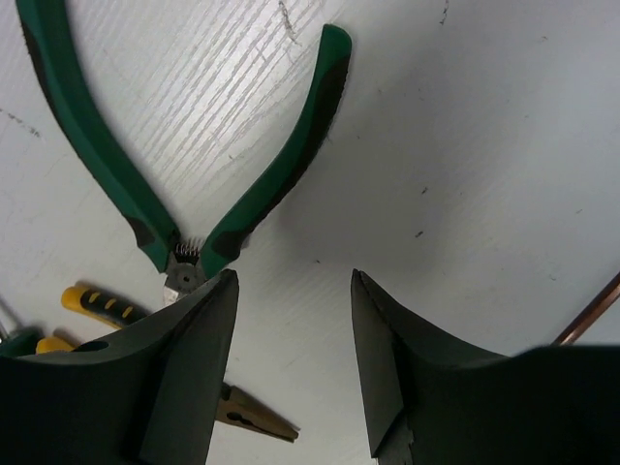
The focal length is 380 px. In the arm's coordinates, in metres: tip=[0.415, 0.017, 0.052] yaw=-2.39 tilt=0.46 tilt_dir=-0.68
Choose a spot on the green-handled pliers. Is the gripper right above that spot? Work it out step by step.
Green-handled pliers: at (188, 266)
Going straight down, the gripper lands at: (303, 235)
Offset right in the image: about -0.055 m
Offset up in the image: about -0.012 m
Image right, in the arm's axes = (cos(yaw), sin(yaw)) = (cos(-2.39), sin(-2.39)) = (-0.731, -0.683)
Image up, in the arm's axes = (-sin(yaw), cos(yaw)) = (0.683, -0.731)
Move = offset right * image right + offset up * image up = -0.055 * (-0.731, -0.683) + (-0.012) * (0.683, -0.731) = (0.032, 0.046) m
New position = tip + move = (0.415, 0.017) + (0.032, 0.046) = (0.447, 0.063) m
Distance to move = sqrt(0.032^2 + 0.046^2) = 0.056 m
Lined up (within 0.02 m)? 0.056 >= 0.02, so no
